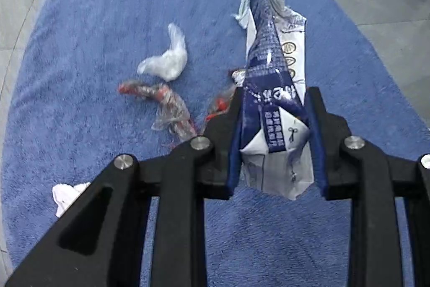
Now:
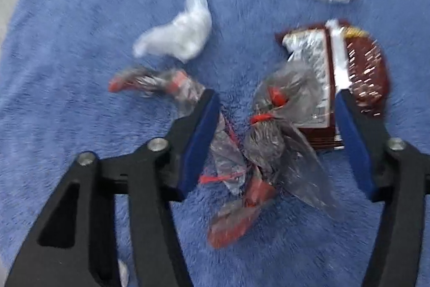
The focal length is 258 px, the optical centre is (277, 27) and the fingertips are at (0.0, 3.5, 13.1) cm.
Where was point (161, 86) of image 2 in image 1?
[152, 93]
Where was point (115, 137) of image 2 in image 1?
[117, 123]
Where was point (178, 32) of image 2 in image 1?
[166, 62]
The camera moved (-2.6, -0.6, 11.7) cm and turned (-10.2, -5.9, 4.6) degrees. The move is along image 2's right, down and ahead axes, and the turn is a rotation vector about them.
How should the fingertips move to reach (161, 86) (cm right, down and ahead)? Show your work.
In image 1: (152, 93)
Lens distortion: too large to triangulate
Estimated depth: about 17.4 cm
Right of the camera: about -8.6 cm
Down from the camera: about 4.4 cm
From the fingertips = (right, down, depth) - fingertips = (-8.6, 4.4, 17.4) - (0.0, 3.5, 13.1) = (-8.6, 0.9, 4.3) cm
Between the fingers? no
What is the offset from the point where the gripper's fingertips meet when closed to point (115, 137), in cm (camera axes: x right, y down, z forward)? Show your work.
In image 1: (117, 123)
Lens distortion: too large to triangulate
Estimated depth: about 15.4 cm
Right of the camera: about -12.3 cm
Down from the camera: about 8.4 cm
From the fingertips = (right, down, depth) - fingertips = (-12.3, 8.4, 15.4) - (0.0, 3.5, 13.1) = (-12.3, 4.9, 2.3) cm
Between the fingers? no
